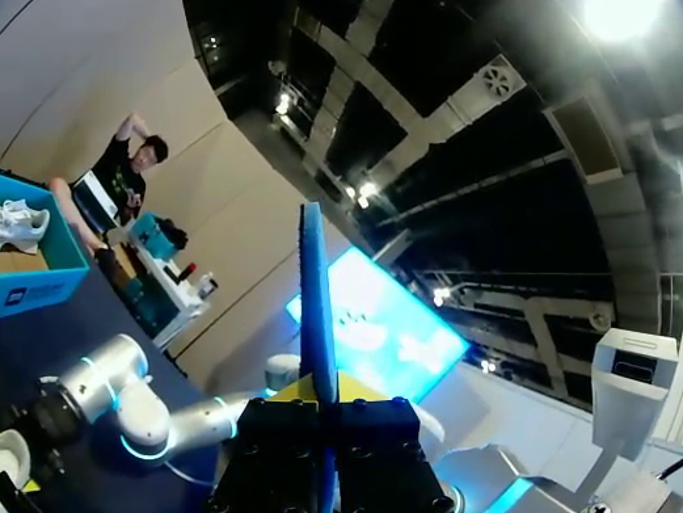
Question: What is the distance between the spot at [363, 361] and the spot at [553, 387], measured point to point? [m] No need to be exact. Number only.
Answer: 6.7

Question: What is the distance between the spot at [543, 368] and the spot at [475, 410], measured point to point? [m] No need to be exact. Number only.
Answer: 4.7

Question: What is the distance between the spot at [340, 202] and the spot at [307, 162], measured point to point? [m] No need to be exact. Number only.
Answer: 1.4

Question: Farther one, the spot at [543, 368] or the spot at [475, 410]?
Answer: spot at [543, 368]

Question: Range to the spot at [307, 162]? [m] No need to be exact. Number only.
Answer: 6.8

Question: How far is the spot at [553, 387] from where the picture was taken? [m] No need to be exact. Number only.
Answer: 4.8

Question: which of the spot at [340, 202] and the spot at [244, 252] does the camera see from farther away
Answer: spot at [340, 202]

Question: Camera-to-spot at [363, 361] range? [m] No need to be exact. Number only.
Answer: 1.5

